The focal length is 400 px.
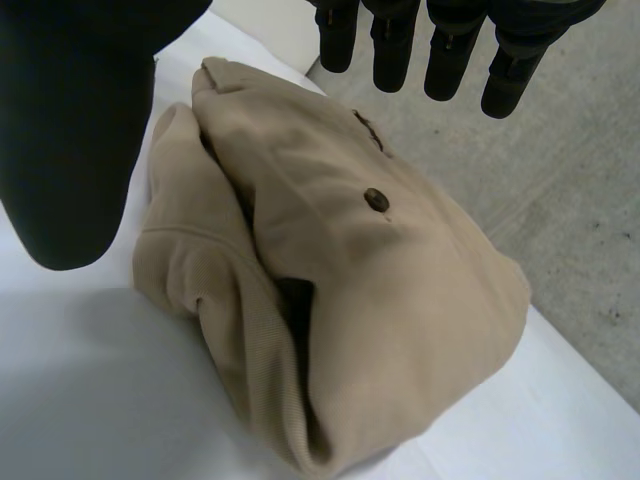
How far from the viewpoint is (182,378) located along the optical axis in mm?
134

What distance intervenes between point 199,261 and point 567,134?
683 mm

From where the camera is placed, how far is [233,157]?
0.155 m

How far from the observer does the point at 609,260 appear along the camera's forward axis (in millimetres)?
582

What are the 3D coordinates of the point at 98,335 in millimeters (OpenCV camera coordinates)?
(-71, 32, 128)

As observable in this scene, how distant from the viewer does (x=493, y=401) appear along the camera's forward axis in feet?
0.867

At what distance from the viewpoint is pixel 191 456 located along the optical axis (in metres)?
0.117

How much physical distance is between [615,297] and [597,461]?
358mm

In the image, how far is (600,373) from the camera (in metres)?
0.578

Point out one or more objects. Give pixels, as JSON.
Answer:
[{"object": "button", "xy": [377, 200]}, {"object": "trousers", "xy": [399, 289]}]

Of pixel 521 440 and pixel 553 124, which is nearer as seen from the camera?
pixel 521 440

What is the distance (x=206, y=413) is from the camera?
5.10 inches

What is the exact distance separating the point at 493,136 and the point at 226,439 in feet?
2.310

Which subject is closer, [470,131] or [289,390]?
[289,390]

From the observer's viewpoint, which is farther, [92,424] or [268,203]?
[268,203]

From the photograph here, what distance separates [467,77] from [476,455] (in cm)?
68.8

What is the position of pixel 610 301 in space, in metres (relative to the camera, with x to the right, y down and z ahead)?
(0.435, 0.096, 0.578)

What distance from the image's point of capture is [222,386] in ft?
0.464
